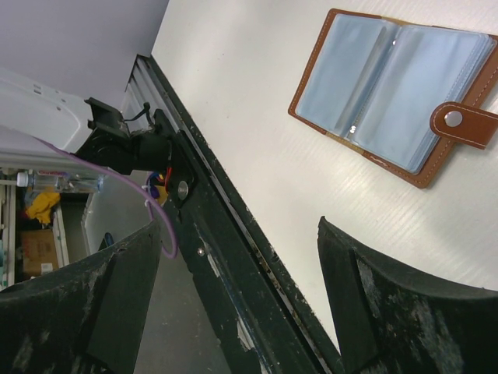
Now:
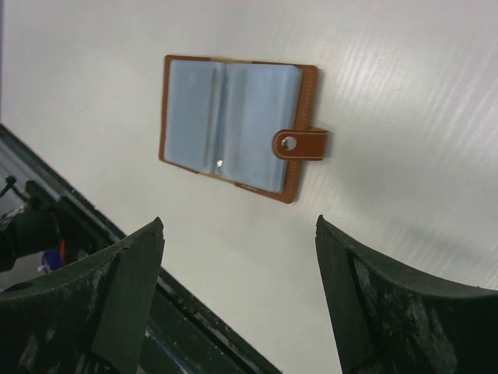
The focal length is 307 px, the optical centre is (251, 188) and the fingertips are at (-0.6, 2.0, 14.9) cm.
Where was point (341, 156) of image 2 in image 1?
out of view
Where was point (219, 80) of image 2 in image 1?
[385, 41]
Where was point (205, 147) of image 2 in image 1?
[344, 109]
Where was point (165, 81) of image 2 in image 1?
[322, 35]
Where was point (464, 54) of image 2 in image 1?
out of view
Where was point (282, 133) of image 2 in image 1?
[449, 105]
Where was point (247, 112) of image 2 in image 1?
[406, 79]
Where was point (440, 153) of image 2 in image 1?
out of view
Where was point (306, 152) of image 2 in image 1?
[468, 134]
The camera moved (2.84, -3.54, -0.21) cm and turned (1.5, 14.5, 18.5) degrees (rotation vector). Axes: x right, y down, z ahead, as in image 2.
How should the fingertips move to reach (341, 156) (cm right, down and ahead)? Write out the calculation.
Match in image 1: out of view, so can't triangulate
Estimated depth ≈ 21.9 cm
Right of the camera = (x − centre x) × depth / focal length = (341 − 251) × 21.9 / 307 = 6.4 cm
Down from the camera = (y − centre y) × depth / focal length = (156 − 188) × 21.9 / 307 = -2.3 cm
Offset = (right, down, depth) − fingertips = (6.4, -2.3, 21.9) − (-0.6, 2.0, 14.9) = (7.0, -4.3, 7.0) cm
Between the fingers? no
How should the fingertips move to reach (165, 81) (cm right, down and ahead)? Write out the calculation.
Match in image 1: (322, 35)
Lens distortion: small
Without the rotation = (322, 35) rotated by (-1.5, -14.5, -18.5) degrees = (194, 44)
Parallax in y = 44 − 81 = -37 px
Pixels from centre = 44 − 188 = -144 px
Depth = (focal length × move down − pixels from centre × move ahead) / parallax = (307 × (-3.54) − (-144) × (-0.21)) / (-37) = (-1086.78 − 30.24) / (-37) = -1117.02 / (-37) = 30.2 cm
Right of the camera = (x − centre x) × depth / focal length = (165 − 251) × 30.2 / 307 = -8.5 cm
Down from the camera = (y − centre y) × depth / focal length = (81 − 188) × 30.2 / 307 = -10.5 cm
Offset = (right, down, depth) − fingertips = (-8.5, -10.5, 30.2) − (-0.6, 2.0, 14.9) = (-7.9, -12.5, 15.3) cm
Between the fingers? no
